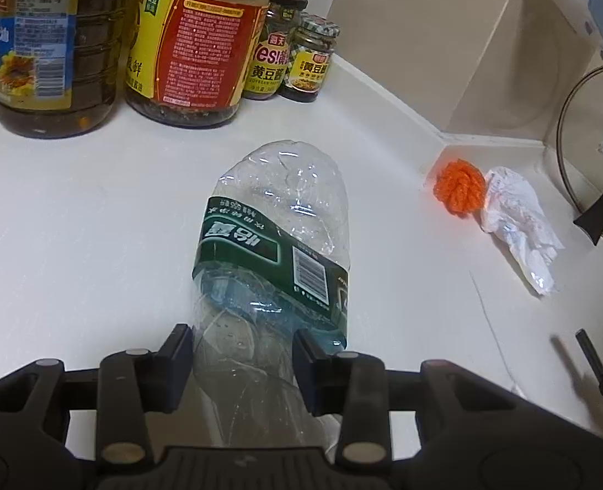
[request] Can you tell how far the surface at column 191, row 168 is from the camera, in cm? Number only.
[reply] 30.5
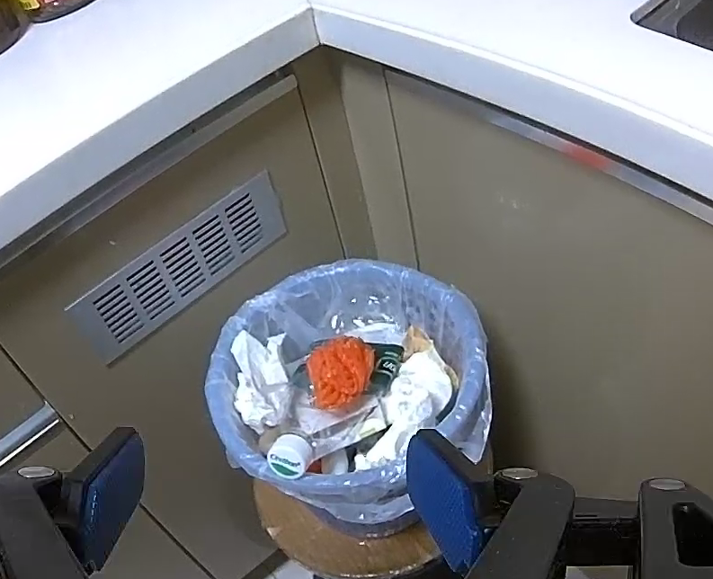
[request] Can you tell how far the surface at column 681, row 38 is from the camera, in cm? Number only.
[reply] 41.6
